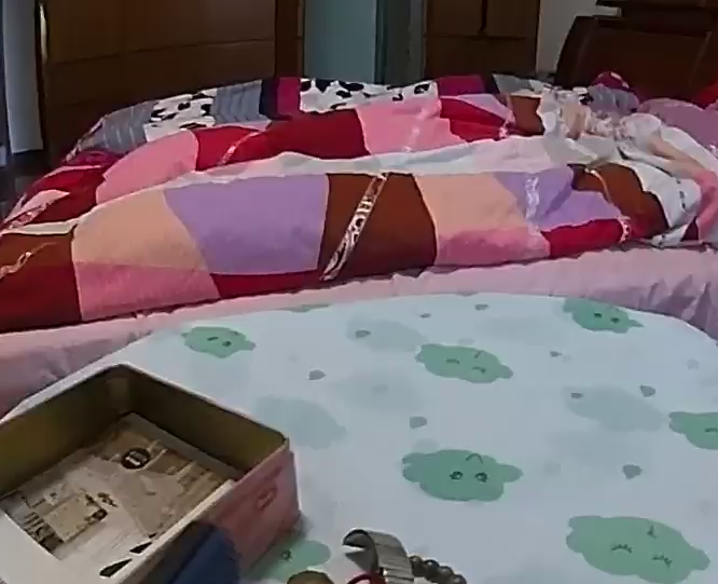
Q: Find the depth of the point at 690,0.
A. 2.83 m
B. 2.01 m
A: B.
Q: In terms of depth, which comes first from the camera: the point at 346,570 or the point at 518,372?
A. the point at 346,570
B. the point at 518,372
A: A.
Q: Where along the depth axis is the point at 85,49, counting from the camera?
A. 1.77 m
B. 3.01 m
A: B.
